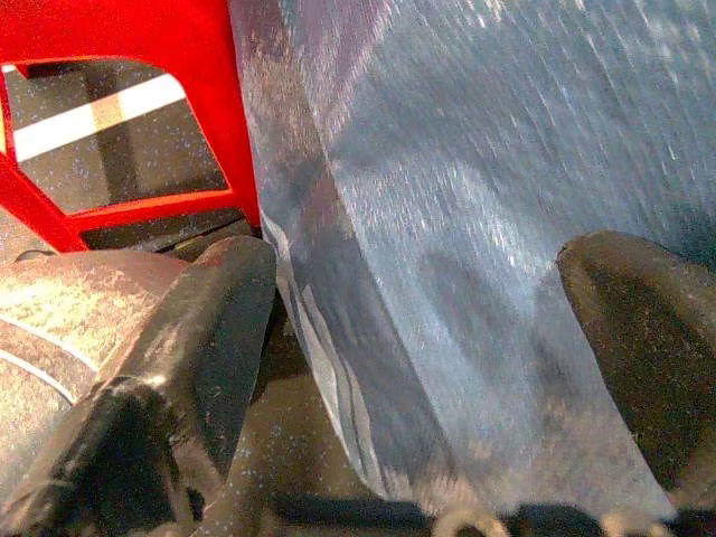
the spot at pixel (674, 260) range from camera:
76 millimeters.
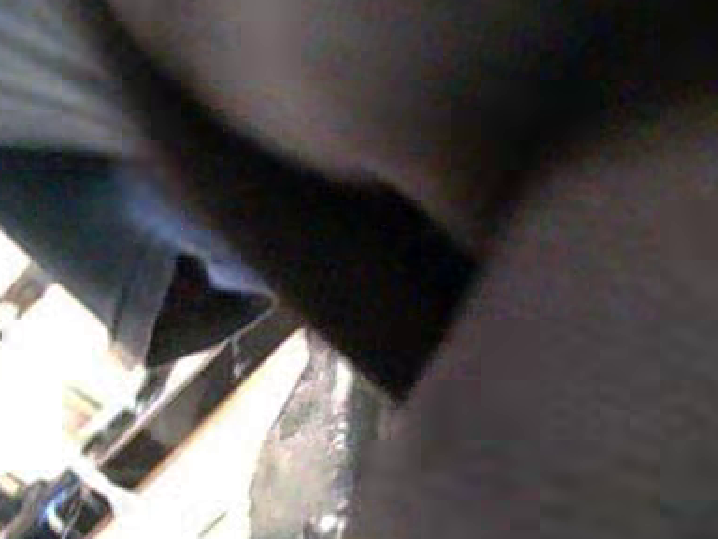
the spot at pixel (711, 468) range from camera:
59 millimeters.
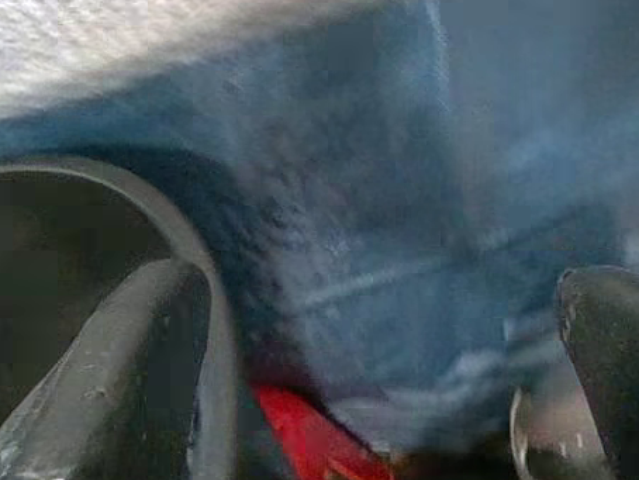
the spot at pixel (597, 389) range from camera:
88 millimeters.
